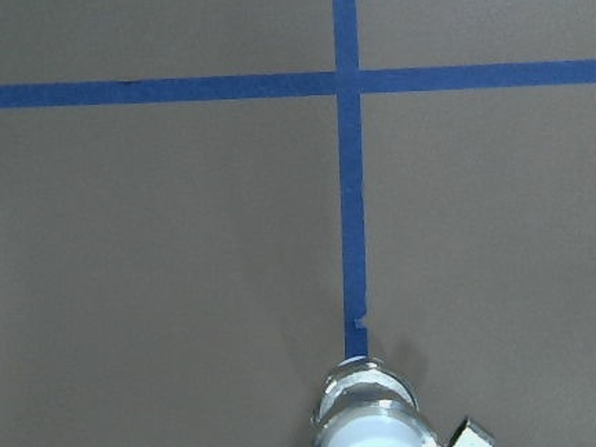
1. What is the distance between the camera and the spot at column 344, row 200? Report lengths in mm.
271
2. Quick check: how far is the spot at column 60, row 112 from the spot at column 261, row 301? Report lengths in mm.
119
3. Say the depth of the spot at column 163, row 338. Report lengths in mm.
279
4. Work out how far the spot at column 335, row 15 is from the camera's viewpoint. Report lengths in mm.
270
